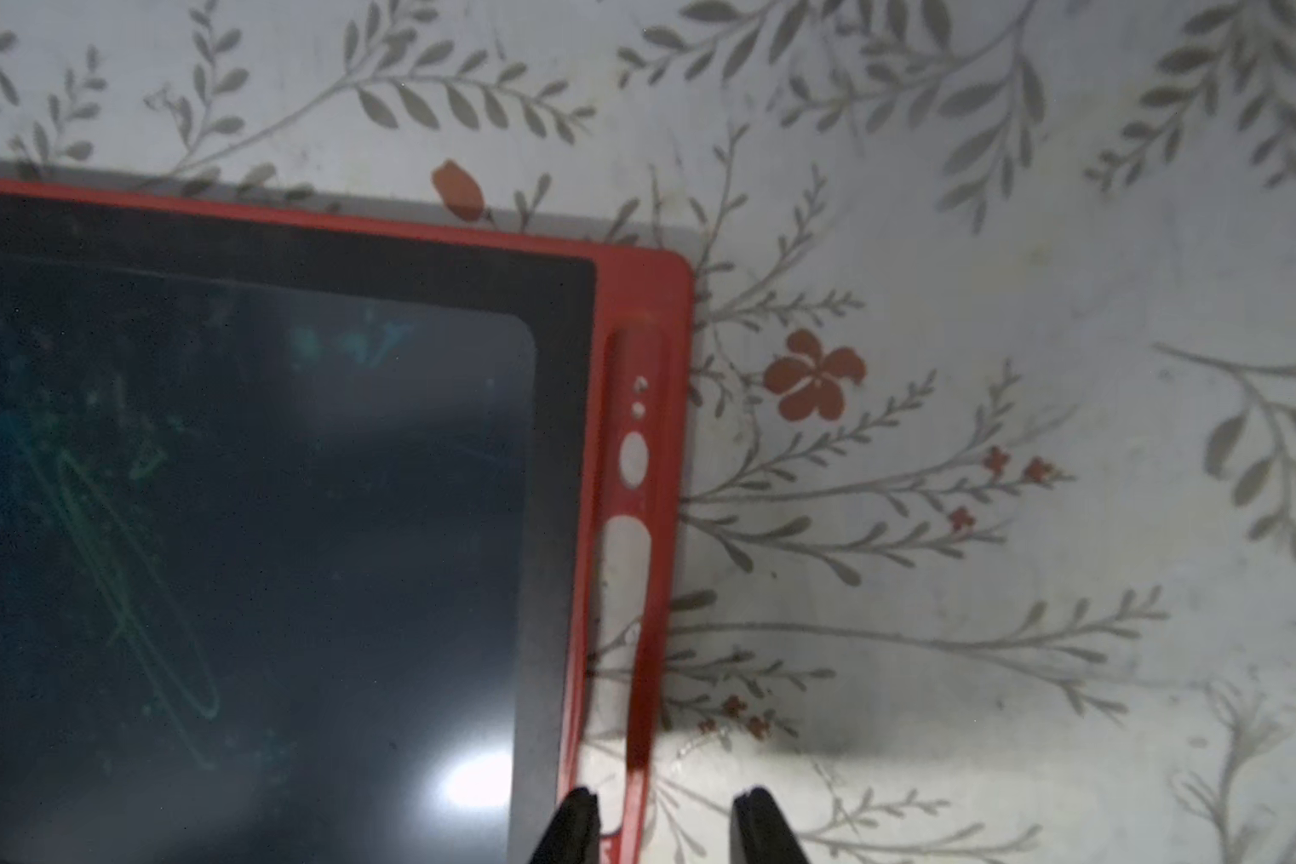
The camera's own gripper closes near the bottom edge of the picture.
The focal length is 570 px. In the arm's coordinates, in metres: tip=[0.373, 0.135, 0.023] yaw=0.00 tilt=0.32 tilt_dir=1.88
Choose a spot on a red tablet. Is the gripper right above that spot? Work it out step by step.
Red tablet: pixel (270, 449)
Going straight down, the gripper lands at: (685, 772)
Offset right in the image: about -0.073 m
Offset up in the image: about 0.056 m
Image right, in the arm's axes = (cos(yaw), sin(yaw)) = (cos(0.00), sin(0.00)) = (1.000, 0.000)
Image up, in the arm's axes = (-sin(yaw), cos(yaw)) = (0.000, 1.000)
Move = offset right * image right + offset up * image up = -0.073 * (1.000, 0.000) + 0.056 * (0.000, 1.000) = (-0.073, 0.056) m
Target = tip + move = (0.373, 0.135) + (-0.073, 0.056) = (0.300, 0.191) m
Distance to move = sqrt((-0.073)^2 + 0.056^2) = 0.092 m
Lined up (within 0.02 m)? 0.092 >= 0.02, so no
